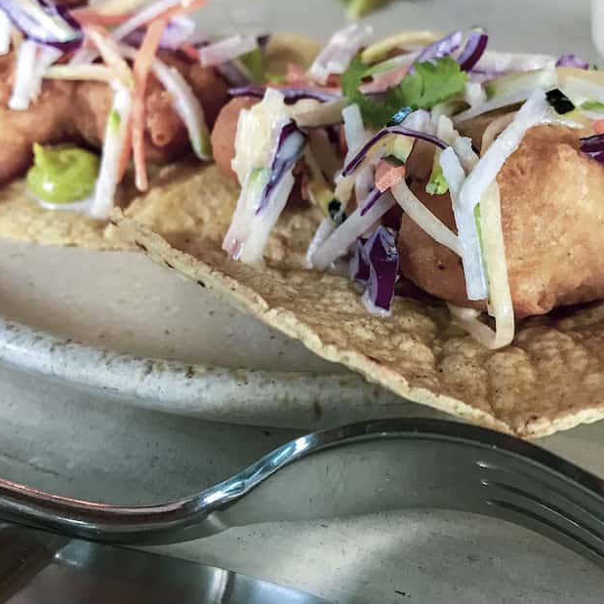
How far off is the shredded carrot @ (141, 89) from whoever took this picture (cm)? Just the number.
33.1
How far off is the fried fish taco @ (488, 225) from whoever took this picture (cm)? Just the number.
24.7
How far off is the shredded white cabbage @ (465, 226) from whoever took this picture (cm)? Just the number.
24.7
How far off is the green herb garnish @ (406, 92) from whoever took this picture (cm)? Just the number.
27.2
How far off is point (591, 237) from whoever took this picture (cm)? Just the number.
25.6
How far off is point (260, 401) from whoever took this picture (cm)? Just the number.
24.9
